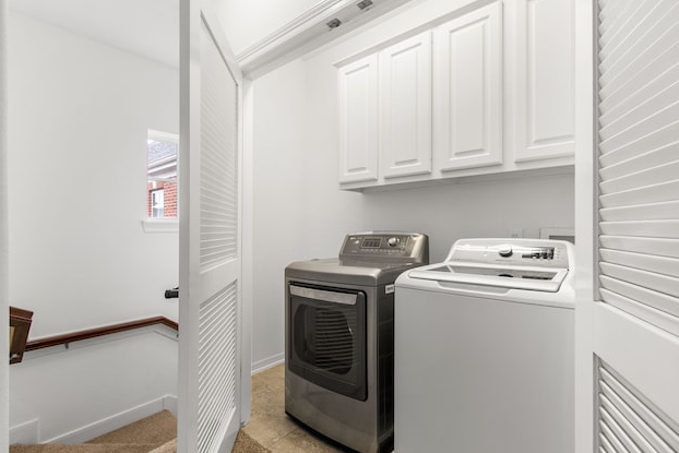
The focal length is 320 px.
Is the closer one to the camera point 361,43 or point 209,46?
point 209,46

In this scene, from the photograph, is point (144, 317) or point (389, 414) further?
point (144, 317)

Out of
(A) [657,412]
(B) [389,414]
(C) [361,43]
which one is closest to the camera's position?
(A) [657,412]

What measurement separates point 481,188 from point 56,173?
114 inches

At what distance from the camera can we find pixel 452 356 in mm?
1252

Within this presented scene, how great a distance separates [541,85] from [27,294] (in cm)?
329

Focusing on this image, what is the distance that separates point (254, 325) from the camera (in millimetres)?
2512

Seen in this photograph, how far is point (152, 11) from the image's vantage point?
7.20 feet

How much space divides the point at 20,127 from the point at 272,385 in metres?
2.41

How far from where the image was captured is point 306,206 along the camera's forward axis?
9.69 feet

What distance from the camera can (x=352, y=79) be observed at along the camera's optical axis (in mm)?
2206

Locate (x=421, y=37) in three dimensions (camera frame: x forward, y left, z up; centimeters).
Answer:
(188, -48, 110)

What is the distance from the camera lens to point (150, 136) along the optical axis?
289cm

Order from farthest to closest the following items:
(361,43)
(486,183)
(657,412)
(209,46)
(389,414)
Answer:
1. (361,43)
2. (486,183)
3. (389,414)
4. (209,46)
5. (657,412)

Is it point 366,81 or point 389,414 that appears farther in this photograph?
point 366,81

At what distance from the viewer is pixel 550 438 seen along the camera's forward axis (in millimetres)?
1028

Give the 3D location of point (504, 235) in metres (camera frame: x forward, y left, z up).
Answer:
(1.92, -0.98, -0.05)

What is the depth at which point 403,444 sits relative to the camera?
138cm

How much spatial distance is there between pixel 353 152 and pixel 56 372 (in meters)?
2.62

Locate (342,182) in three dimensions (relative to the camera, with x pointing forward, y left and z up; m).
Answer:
(2.30, -0.02, 0.31)

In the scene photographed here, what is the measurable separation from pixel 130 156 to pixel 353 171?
1893 mm

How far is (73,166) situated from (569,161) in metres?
3.11

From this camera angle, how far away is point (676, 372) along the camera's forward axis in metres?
0.44
